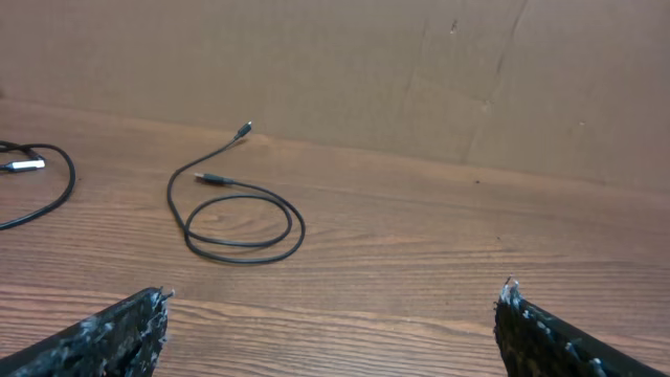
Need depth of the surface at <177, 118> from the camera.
0.592 meters.
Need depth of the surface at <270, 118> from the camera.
0.598 meters.
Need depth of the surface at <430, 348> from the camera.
0.287 meters.
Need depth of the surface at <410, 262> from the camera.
0.377 meters.
